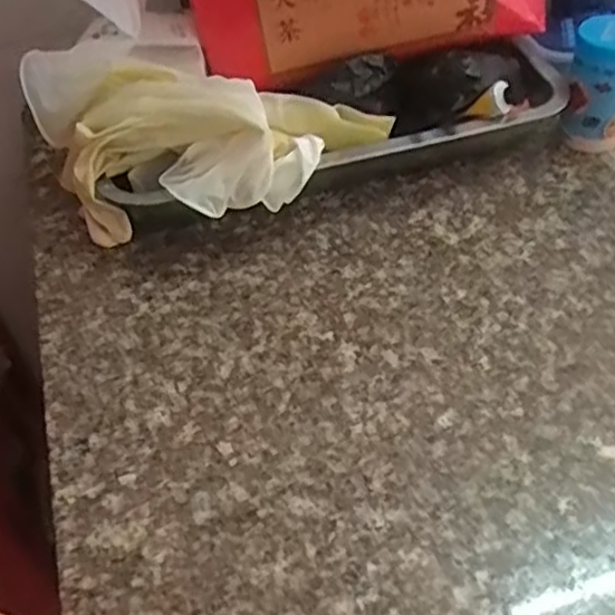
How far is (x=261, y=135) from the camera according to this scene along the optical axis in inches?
17.96

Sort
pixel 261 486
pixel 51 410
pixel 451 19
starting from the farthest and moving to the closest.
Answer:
pixel 451 19
pixel 51 410
pixel 261 486

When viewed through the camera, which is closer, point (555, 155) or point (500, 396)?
point (500, 396)

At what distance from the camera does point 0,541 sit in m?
0.654

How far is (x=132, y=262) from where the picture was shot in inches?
19.83

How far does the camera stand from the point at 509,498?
37.0 centimetres

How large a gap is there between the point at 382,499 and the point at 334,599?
0.057 metres

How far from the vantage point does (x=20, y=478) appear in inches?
27.63

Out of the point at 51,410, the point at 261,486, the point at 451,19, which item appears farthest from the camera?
the point at 451,19

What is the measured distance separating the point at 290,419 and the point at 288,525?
0.064 m

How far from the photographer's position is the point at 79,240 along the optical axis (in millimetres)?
528

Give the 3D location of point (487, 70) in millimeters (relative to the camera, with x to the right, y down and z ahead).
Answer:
(133, -175, 525)

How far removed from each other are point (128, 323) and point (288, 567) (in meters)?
0.196

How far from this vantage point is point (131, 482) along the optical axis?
0.388 metres

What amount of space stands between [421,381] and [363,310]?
64 millimetres

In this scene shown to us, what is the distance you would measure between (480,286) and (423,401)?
0.098 metres

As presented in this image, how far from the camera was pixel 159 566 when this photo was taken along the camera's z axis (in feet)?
1.172

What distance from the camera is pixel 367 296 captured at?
1.530ft

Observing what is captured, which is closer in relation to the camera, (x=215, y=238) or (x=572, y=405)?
(x=572, y=405)

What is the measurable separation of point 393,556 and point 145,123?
306mm

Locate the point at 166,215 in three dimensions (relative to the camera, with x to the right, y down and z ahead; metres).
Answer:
(-0.104, -0.068, 0.522)

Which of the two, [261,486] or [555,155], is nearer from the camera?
[261,486]

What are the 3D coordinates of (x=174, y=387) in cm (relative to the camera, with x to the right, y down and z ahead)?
(-8.0, 4.8, 42.7)
